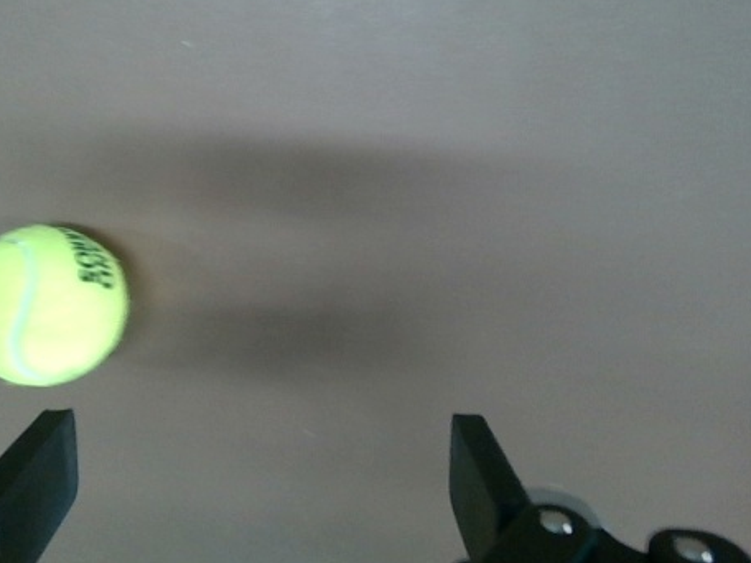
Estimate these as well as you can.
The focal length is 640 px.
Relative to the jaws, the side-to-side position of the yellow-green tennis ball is 9.7 centimeters to the left.
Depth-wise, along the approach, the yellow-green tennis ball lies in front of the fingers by 9.4 centimeters.
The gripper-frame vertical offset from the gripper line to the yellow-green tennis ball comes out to 1.0 centimeters up.
